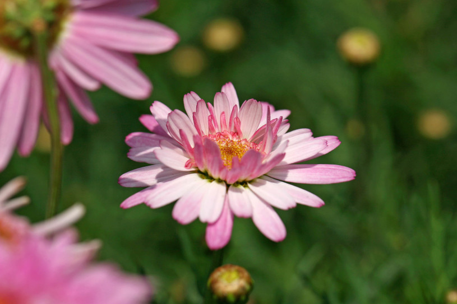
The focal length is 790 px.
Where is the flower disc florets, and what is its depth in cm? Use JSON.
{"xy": [26, 10], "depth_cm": 15.3}
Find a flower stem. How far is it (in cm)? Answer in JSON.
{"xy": [53, 122], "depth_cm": 14.3}
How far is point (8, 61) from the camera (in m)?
0.15
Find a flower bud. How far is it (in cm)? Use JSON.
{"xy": [230, 285], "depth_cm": 15.5}
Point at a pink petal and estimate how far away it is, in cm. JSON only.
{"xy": [6, 120], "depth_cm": 15.0}
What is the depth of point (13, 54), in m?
0.16
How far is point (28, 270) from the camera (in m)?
0.12
